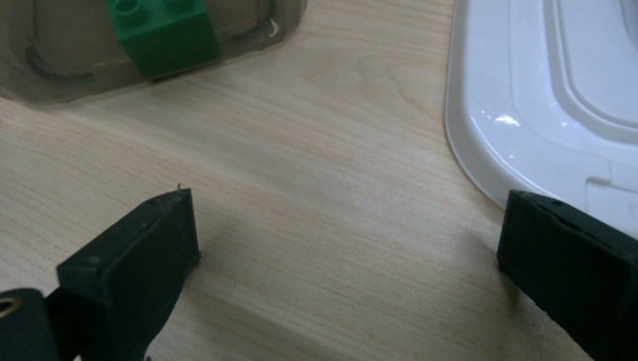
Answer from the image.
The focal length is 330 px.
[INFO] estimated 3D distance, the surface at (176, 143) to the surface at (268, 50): 0.06 meters
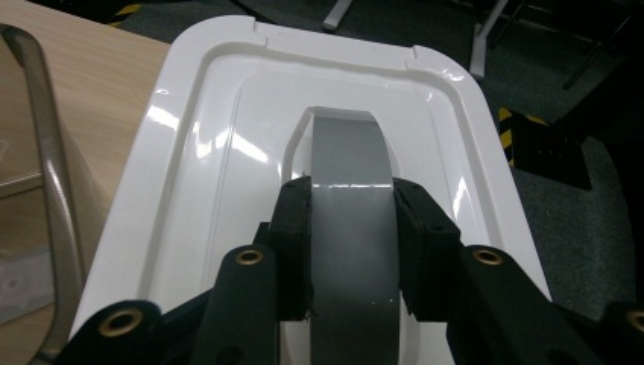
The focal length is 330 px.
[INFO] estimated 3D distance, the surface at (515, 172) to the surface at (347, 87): 1.37 meters
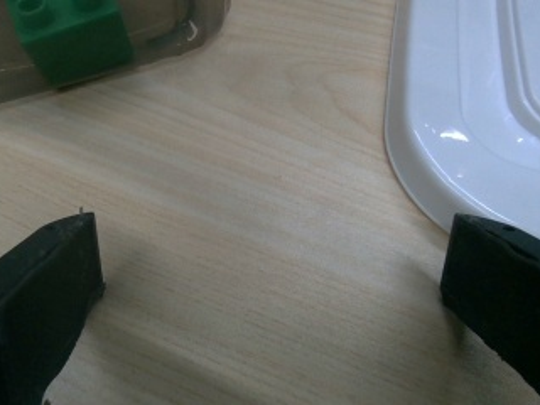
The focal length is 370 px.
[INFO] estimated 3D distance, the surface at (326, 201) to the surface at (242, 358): 0.05 meters
